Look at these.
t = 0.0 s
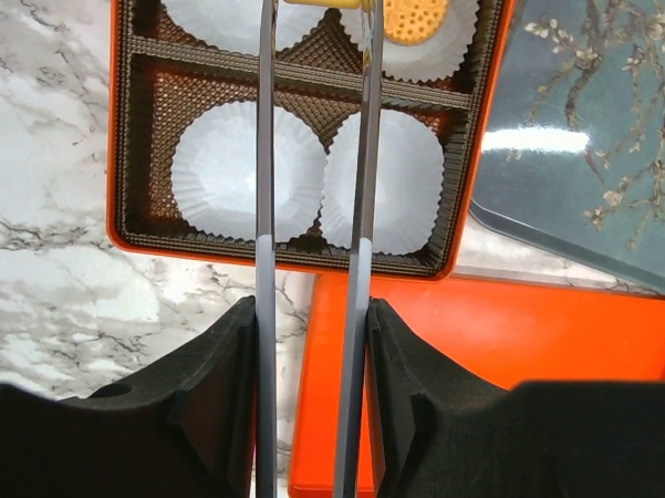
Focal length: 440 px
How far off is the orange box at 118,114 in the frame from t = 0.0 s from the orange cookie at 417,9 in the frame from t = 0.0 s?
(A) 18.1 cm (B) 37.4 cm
(A) 18.1 cm
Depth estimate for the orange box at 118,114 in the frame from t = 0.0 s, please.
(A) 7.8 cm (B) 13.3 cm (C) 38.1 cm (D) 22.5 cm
(D) 22.5 cm
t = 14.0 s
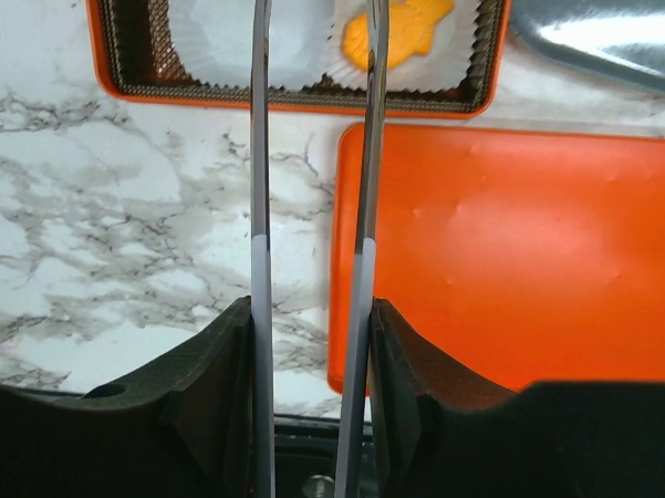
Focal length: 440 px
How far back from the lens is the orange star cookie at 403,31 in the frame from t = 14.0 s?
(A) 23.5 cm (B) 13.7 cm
(A) 23.5 cm
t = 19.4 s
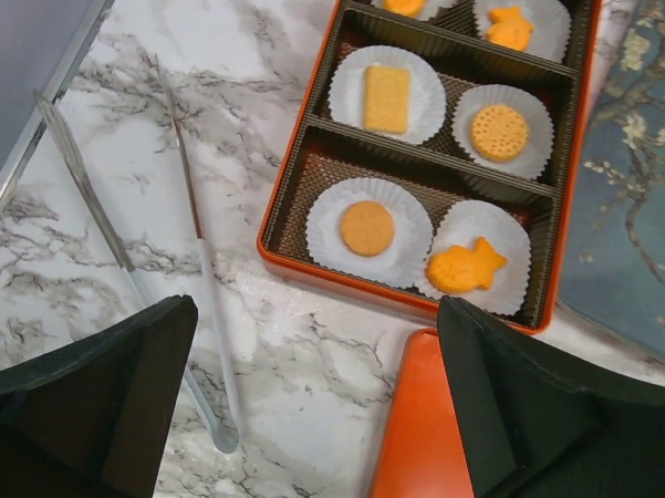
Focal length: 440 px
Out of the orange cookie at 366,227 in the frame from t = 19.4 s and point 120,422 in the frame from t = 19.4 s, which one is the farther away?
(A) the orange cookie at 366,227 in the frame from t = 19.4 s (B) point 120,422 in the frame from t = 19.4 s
(A) the orange cookie at 366,227 in the frame from t = 19.4 s
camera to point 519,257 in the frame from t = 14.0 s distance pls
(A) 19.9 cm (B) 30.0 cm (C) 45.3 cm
(B) 30.0 cm
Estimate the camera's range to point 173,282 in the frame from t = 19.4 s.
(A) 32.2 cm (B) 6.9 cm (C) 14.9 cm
(A) 32.2 cm
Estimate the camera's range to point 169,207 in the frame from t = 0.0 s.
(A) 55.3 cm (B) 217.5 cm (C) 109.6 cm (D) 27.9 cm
(D) 27.9 cm
